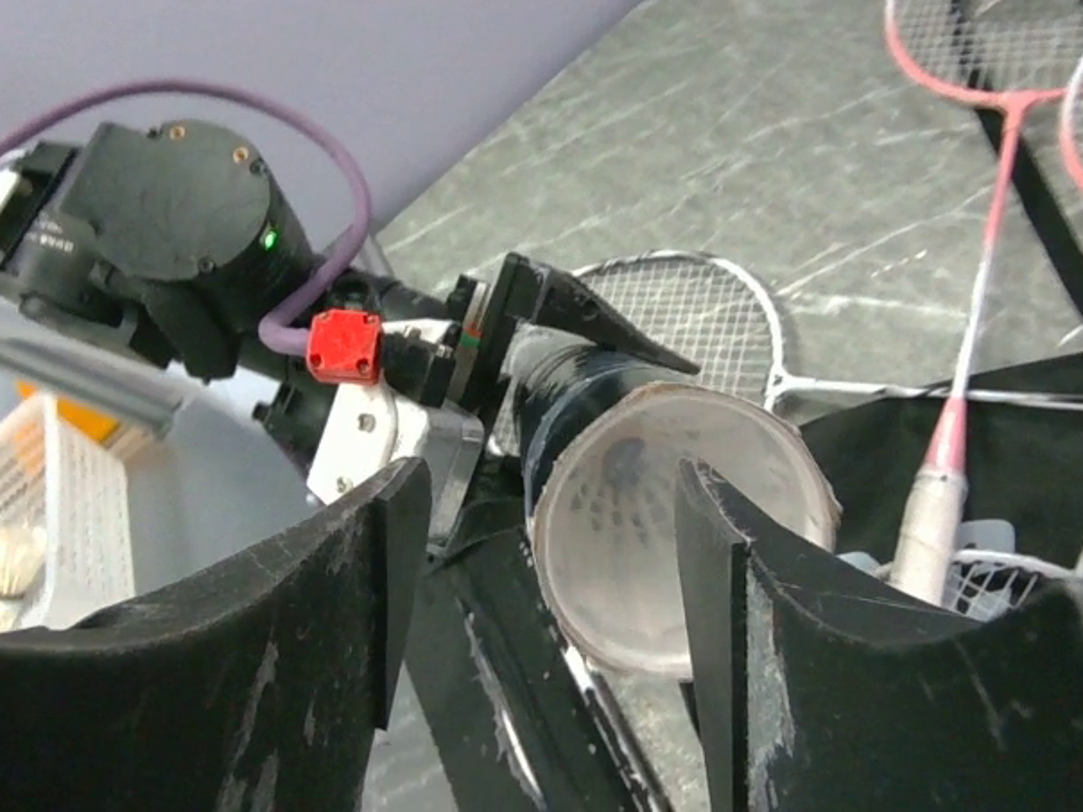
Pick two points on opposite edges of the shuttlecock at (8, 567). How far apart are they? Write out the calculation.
True size ≈ 6.9 cm
Edge pixels: (2, 595), (18, 525)
Size in the image = √((18 − 2)² + (595 − 525)²) = 72 px
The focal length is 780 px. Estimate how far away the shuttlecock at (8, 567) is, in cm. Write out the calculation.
Distance from the camera = focal length × true size / size in the image = 780 × 6.9 / 72 = 74.8 cm
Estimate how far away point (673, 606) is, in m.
0.171
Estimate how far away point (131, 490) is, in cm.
78.8
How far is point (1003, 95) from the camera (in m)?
0.492
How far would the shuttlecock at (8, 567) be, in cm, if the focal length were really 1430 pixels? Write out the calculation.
Distance from the camera = focal length × true size / size in the image = 1430 × 6.9 / 72 = 137.0 cm
